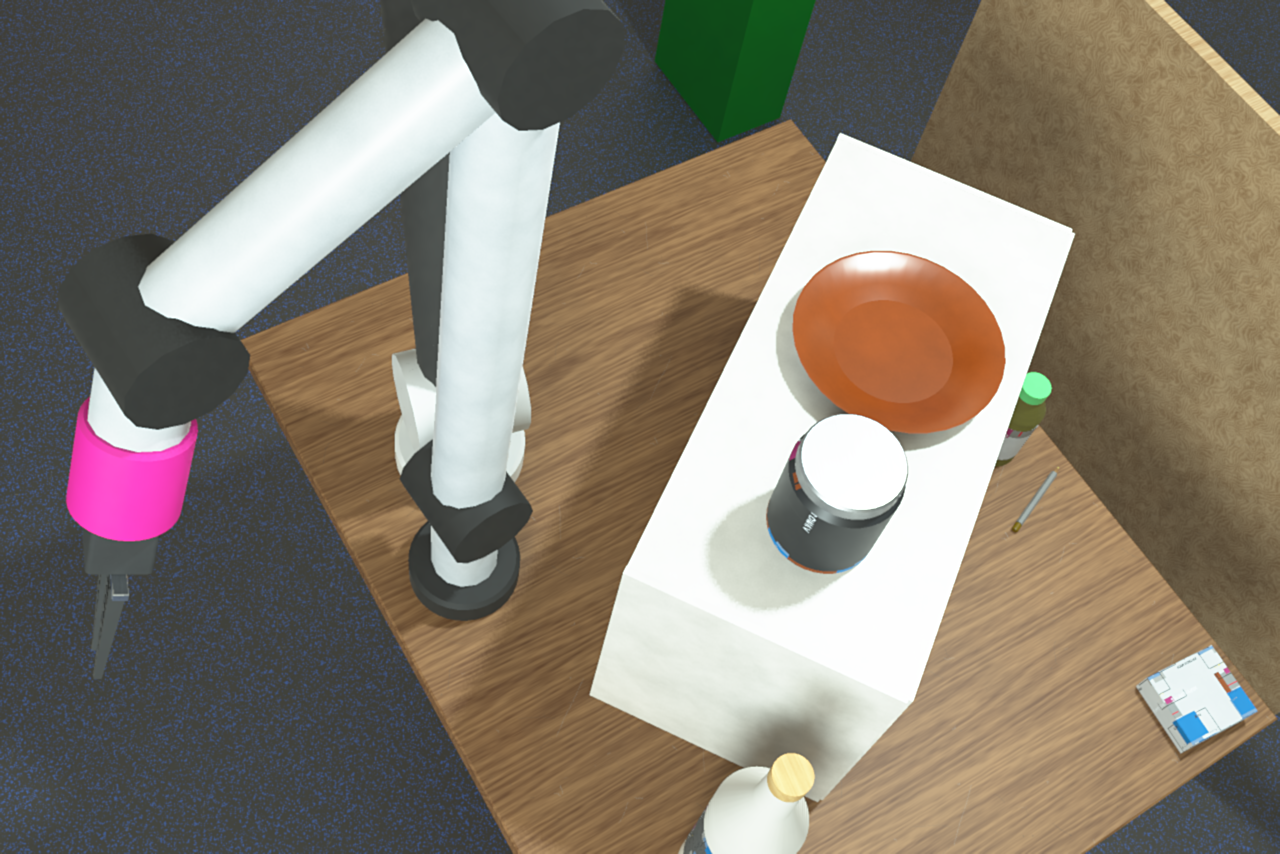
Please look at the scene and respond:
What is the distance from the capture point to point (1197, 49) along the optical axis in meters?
1.46

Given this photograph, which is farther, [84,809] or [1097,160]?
[84,809]

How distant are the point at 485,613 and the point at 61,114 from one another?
1.52m

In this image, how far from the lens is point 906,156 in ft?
8.29

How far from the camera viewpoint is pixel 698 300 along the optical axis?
1.51m

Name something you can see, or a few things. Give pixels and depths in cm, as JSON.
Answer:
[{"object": "box", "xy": [1196, 698], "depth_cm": 131.7}, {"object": "pencil", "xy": [1035, 500], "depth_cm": 142.8}]

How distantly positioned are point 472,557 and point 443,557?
0.212ft

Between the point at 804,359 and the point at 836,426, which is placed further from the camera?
the point at 804,359

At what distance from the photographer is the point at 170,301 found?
78.3 cm

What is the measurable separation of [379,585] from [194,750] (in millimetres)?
703

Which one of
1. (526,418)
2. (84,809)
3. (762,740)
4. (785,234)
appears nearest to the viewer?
(762,740)

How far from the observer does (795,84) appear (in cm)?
258.4

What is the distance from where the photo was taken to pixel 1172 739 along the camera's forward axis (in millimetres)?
1320

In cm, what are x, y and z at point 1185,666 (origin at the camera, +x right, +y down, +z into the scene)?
(53.0, 23.3, 133.2)

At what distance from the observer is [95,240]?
7.292 feet

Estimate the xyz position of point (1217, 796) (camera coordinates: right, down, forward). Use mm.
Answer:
(836, 535, 1985)

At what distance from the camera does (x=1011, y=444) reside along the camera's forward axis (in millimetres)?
1410

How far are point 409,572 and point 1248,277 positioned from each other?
968mm
